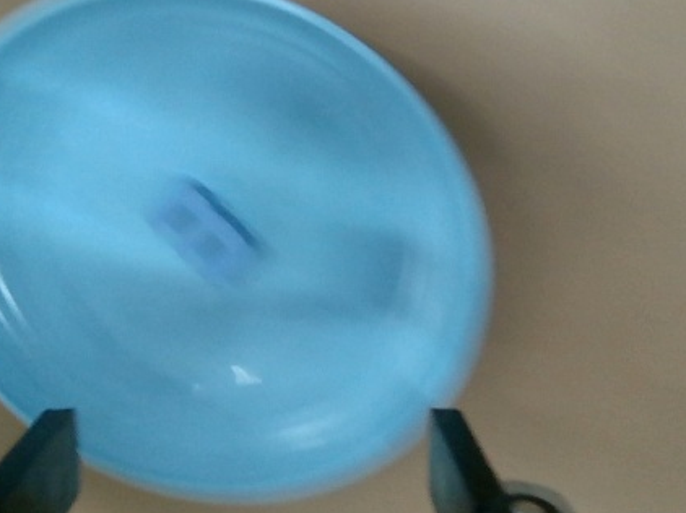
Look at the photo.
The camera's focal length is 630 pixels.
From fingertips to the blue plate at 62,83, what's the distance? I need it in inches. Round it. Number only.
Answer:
5
